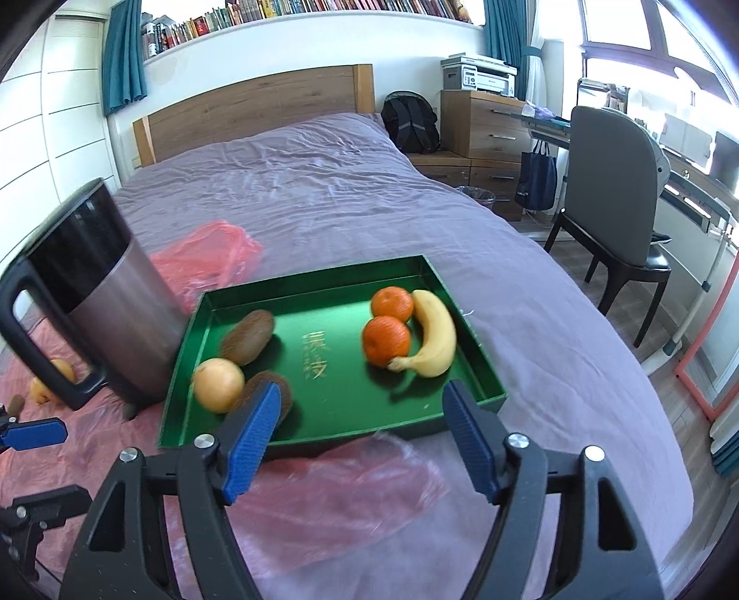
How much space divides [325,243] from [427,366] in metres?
0.282

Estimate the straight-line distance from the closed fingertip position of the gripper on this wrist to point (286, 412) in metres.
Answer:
0.122

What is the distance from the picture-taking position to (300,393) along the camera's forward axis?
0.818 feet

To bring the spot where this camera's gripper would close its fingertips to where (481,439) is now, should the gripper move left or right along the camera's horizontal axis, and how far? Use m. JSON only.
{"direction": "right", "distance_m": 0.035}

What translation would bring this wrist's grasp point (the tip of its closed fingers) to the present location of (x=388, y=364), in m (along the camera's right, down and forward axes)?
(0.022, 0.009, 0.103)

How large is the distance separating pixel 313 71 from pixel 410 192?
1.269 metres

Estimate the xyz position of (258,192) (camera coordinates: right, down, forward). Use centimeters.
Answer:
(-28.9, -33.0, 71.9)

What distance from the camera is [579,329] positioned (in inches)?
10.50

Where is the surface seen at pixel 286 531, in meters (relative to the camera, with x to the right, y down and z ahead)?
(-0.051, 0.152, 0.146)

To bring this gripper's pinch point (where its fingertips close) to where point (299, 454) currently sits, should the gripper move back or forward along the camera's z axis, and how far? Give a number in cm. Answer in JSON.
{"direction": "forward", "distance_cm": 6.3}

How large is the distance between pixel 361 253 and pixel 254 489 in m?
0.335

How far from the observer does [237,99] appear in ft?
3.965

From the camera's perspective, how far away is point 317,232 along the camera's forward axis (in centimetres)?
47.9

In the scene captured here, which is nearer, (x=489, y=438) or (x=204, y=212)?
(x=489, y=438)

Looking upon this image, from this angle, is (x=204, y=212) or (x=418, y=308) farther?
(x=204, y=212)

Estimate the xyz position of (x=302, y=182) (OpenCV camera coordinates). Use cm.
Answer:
(-16.6, -35.9, 73.5)

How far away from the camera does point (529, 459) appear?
60mm

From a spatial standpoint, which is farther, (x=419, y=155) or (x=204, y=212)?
(x=419, y=155)

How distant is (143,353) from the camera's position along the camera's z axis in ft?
0.744

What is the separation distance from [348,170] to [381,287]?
23.51 inches

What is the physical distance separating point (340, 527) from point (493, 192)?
1802 mm

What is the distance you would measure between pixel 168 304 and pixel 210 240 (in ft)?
0.605

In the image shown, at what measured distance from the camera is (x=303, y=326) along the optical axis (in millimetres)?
317

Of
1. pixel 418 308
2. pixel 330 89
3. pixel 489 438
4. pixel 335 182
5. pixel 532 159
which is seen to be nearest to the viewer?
pixel 489 438

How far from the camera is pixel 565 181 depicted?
1232 millimetres

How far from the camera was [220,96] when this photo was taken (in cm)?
116.7

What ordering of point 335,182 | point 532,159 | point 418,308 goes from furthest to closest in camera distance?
point 532,159 > point 335,182 > point 418,308
